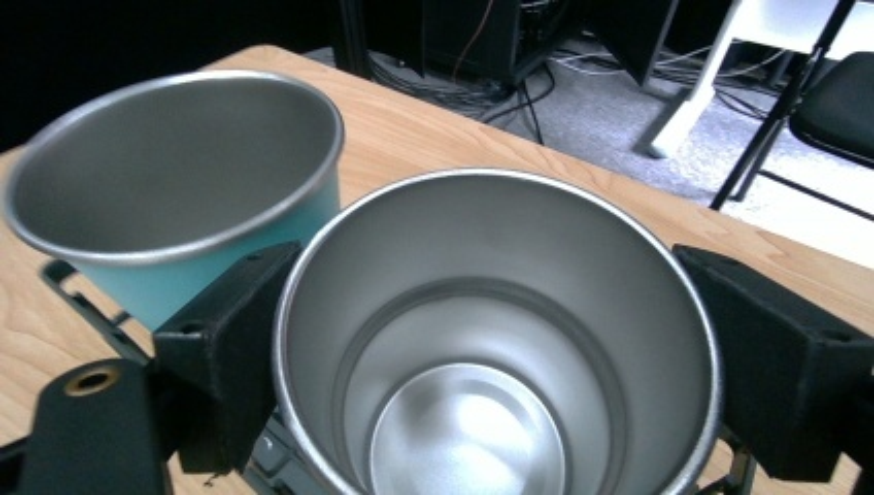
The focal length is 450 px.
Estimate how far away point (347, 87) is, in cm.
46.5
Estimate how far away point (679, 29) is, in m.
1.76
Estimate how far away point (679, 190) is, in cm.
128.4
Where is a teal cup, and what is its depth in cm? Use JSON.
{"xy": [178, 178], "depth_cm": 16.0}
